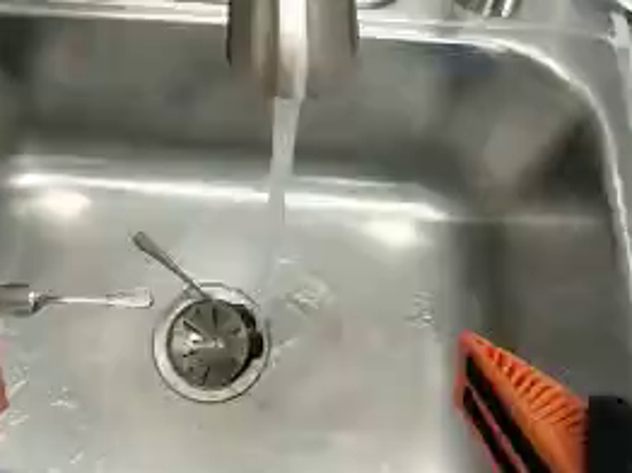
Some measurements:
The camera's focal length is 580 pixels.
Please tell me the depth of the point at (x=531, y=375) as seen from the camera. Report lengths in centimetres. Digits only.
16.1
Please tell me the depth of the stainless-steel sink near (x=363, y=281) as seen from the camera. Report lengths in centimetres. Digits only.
59.3
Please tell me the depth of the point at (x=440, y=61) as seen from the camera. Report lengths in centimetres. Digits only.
46.1
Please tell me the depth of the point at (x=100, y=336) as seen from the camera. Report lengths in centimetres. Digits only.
54.4
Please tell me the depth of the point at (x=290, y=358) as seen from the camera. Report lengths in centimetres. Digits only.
56.5
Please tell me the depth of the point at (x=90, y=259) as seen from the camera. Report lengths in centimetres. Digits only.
56.2
